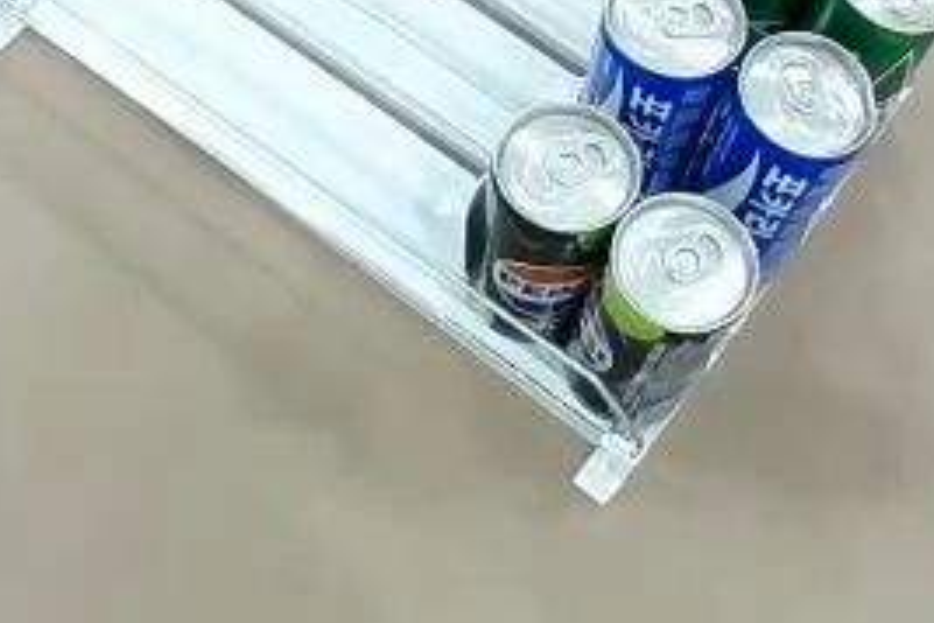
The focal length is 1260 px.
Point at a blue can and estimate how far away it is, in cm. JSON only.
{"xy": [673, 26], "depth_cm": 42.6}
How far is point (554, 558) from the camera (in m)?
0.517
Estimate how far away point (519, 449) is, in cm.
52.9
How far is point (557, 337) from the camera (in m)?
0.513
